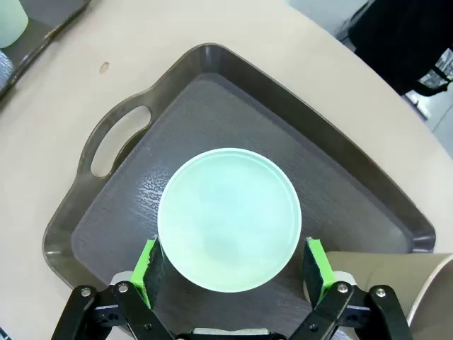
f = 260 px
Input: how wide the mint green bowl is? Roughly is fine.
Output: 111 mm
